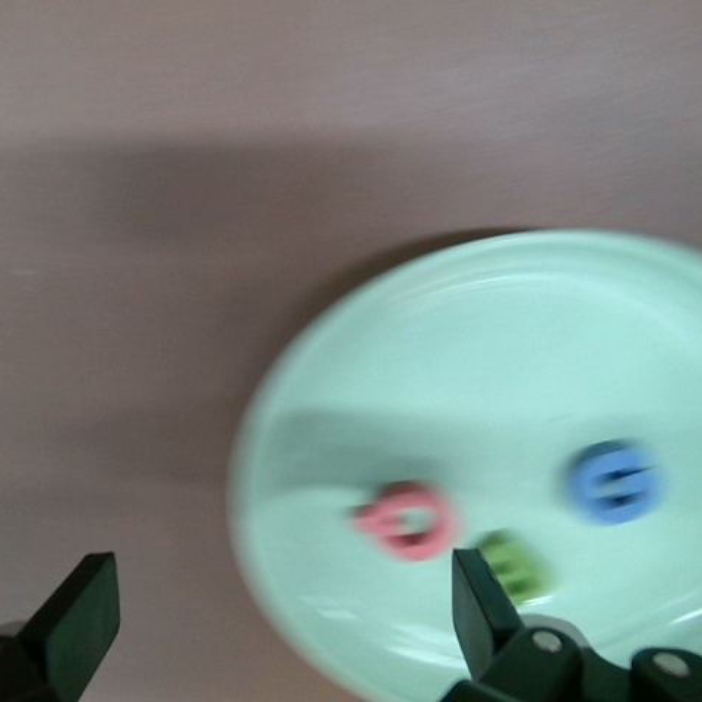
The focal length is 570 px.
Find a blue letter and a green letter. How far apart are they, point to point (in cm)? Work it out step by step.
Blue letter: at (612, 483), depth ≈ 20.4 cm
Green letter: at (512, 565), depth ≈ 21.8 cm
Gap in the image plane ≈ 4.7 cm
Depth gap = 21.8 - 20.4 = 1.4 cm
Total distance = √(gap in the image plane² + depth gap²) = √(4.7² + 1.4²) = 4.9 cm
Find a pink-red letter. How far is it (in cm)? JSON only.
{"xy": [404, 521], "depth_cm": 21.9}
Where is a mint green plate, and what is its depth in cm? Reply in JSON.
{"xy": [509, 351], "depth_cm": 19.4}
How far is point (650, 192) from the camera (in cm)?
17.6
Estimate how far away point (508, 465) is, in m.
0.209
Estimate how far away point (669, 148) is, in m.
0.172
